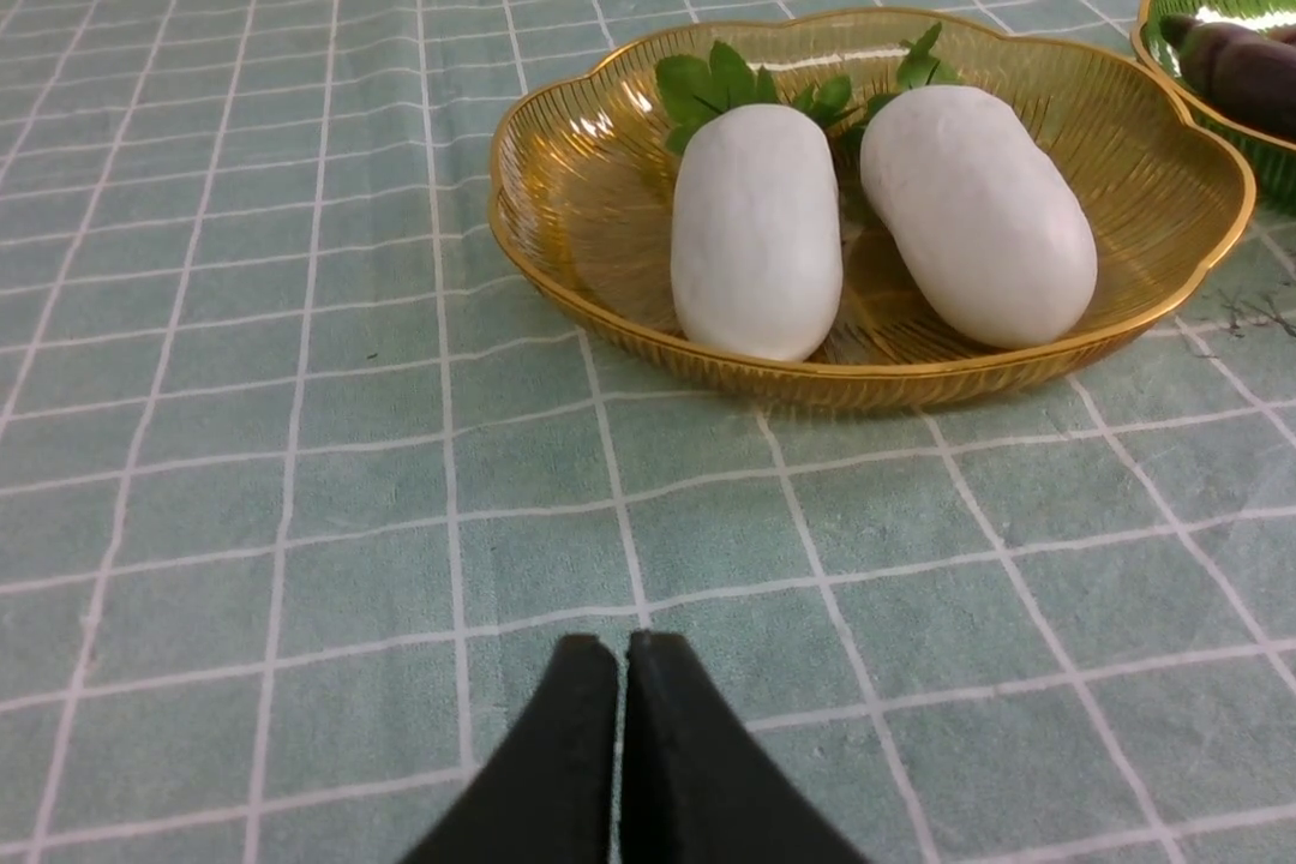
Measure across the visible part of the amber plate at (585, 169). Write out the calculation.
Actual size ~ 23.7 cm
Opposite edges: (489, 209), (1252, 209)
Apparent size = 1252 - 489 = 763 px
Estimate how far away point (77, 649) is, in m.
0.281
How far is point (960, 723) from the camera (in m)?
0.248
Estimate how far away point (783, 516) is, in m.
0.299
